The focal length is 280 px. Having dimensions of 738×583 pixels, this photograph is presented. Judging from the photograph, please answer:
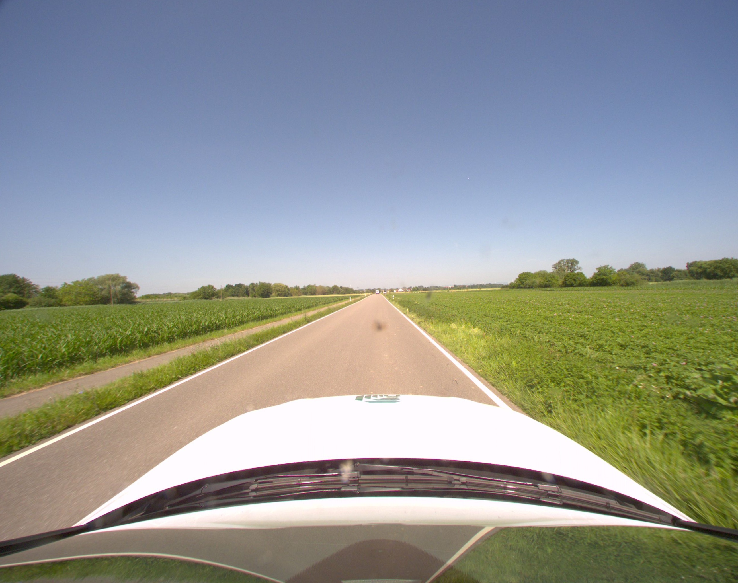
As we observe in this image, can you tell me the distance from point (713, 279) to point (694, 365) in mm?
110390

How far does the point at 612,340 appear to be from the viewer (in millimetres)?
7174

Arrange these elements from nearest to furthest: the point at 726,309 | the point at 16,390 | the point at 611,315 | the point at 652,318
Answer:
1. the point at 16,390
2. the point at 652,318
3. the point at 611,315
4. the point at 726,309

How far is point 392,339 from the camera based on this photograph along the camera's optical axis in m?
8.86

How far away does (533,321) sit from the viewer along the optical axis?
12225 millimetres

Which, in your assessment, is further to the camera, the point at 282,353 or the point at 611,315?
the point at 611,315

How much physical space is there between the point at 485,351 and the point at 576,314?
11.7 m

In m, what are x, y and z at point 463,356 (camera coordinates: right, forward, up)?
(2.01, 6.22, -1.48)

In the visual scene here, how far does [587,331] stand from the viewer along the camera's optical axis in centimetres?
843

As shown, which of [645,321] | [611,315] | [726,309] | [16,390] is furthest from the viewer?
[726,309]

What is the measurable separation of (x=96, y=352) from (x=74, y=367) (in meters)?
1.77

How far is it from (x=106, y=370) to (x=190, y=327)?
7.08 metres

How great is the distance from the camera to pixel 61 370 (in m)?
8.10

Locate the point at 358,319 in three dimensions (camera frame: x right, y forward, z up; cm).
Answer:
(-88, 1568, -168)

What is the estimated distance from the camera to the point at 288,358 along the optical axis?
6794mm

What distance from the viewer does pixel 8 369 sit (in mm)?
6962

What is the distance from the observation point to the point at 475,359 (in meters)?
5.66

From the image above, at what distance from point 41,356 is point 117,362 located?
1588mm

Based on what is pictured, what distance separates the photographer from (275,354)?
746 cm

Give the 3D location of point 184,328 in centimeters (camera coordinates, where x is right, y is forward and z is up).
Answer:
(-913, 1329, -186)

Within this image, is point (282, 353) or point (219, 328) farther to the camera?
point (219, 328)

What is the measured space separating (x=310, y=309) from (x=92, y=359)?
83.5 feet
